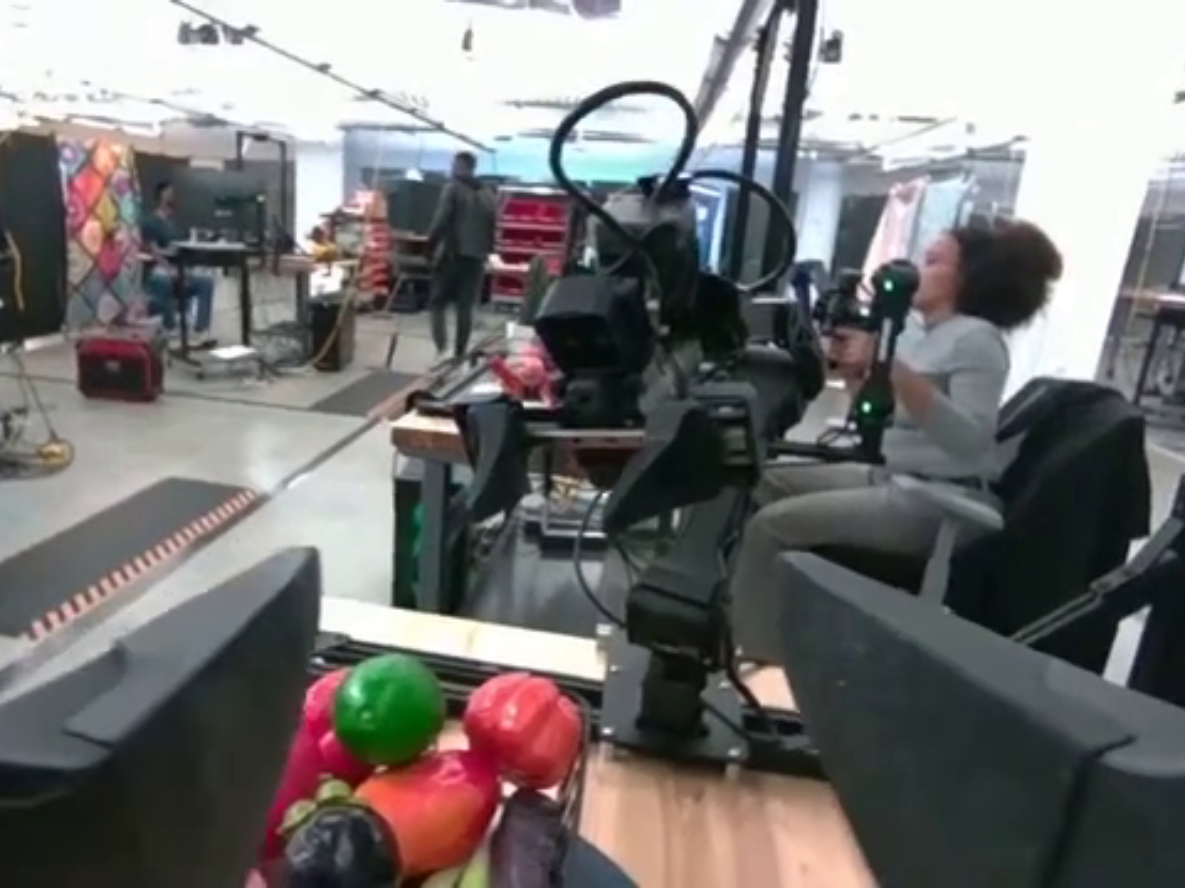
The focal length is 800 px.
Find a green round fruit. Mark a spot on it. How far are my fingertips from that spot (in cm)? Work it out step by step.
Where the fingertips would meet: at (563, 590), depth ≈ 11.0 cm
Green round fruit: at (388, 694), depth ≈ 47.0 cm
Forward = object depth - fingertip depth = 47.0 - 11.0 = 36.0 cm
Right of the fingertips ≈ -6.9 cm
Down from the fingertips ≈ 12.5 cm
Total distance = √(forward² + right² + down²) = √(36.0² + (-6.9)² + 12.5²) = 38.7 cm
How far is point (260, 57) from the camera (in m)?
5.233
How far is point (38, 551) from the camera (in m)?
2.974
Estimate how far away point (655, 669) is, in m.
0.697
